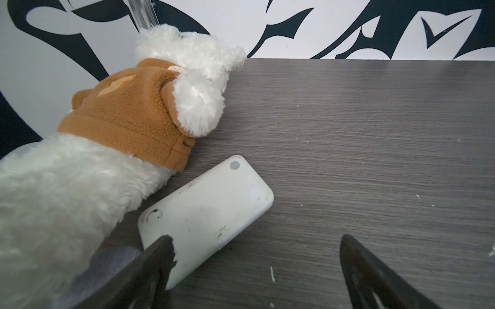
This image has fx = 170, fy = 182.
The gap from the gripper tips to the white case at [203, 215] is around 0.066 m.
